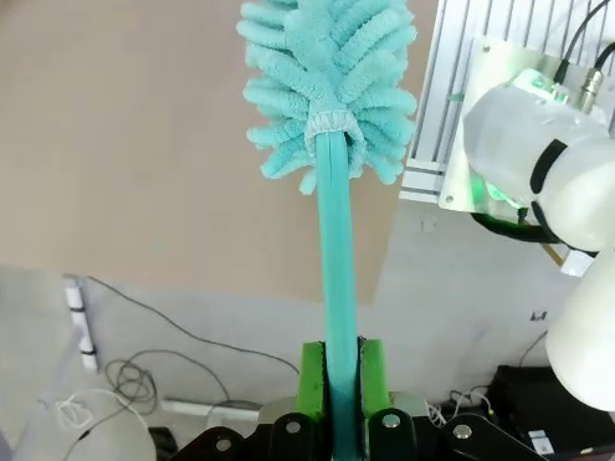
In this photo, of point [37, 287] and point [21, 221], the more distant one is point [37, 287].
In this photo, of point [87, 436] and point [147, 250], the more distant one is point [87, 436].
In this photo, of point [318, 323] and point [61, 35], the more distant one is point [318, 323].
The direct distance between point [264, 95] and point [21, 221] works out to 17.9 in.
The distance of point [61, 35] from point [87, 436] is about 88.3 in.
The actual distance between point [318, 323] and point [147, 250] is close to 47.7 in.
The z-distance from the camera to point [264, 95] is 5.7 in.
